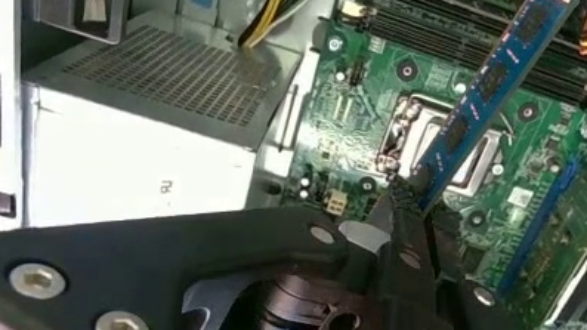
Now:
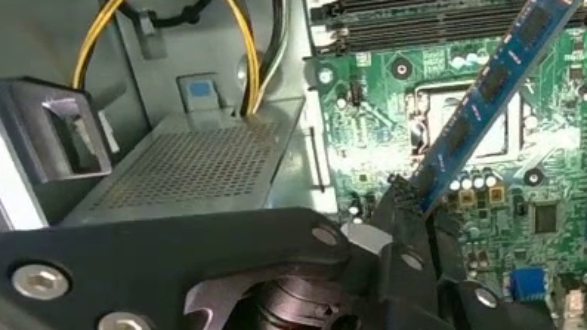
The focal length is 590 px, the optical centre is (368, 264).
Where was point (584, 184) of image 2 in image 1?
[516, 242]
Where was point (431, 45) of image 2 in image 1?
[443, 61]
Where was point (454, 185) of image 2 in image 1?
hidden
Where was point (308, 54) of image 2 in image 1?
[326, 14]
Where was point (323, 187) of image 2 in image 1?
[282, 147]
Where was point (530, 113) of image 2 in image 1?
[500, 161]
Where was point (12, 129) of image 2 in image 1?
out of view
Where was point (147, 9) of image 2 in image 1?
out of view
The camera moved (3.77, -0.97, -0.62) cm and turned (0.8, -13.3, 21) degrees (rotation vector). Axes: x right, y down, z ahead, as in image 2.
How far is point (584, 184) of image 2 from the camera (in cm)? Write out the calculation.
In image 1: (516, 242)
Lens distortion: small
Corrected for the turn = (516, 242) rotated by (-0.8, 13.3, -21) degrees = (651, 166)
Shift in x = 651 - 584 = 67 px
Pixels from centre = 651 - 368 = 283 px
Depth = (focal length × move right - pixels from centre × move ahead) / shift = (590 × 3.77 - 283 × (-0.62)) / 67 = (2224.3 - (-175.46)) / 67 = 2399.76 / 67 = 35.8 cm
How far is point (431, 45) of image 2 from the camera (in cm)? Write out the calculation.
In image 1: (443, 61)
Lens distortion: small
Corrected for the turn = (443, 61) rotated by (-0.8, 13.3, -21) degrees = (503, 22)
Shift in x = 503 - 431 = 72 px
Pixels from centre = 503 - 368 = 135 px
Depth = (focal length × move right - pixels from centre × move ahead) / shift = (590 × 3.77 - 135 × (-0.62)) / 72 = (2224.3 - (-83.7)) / 72 = 2308 / 72 = 32.1 cm
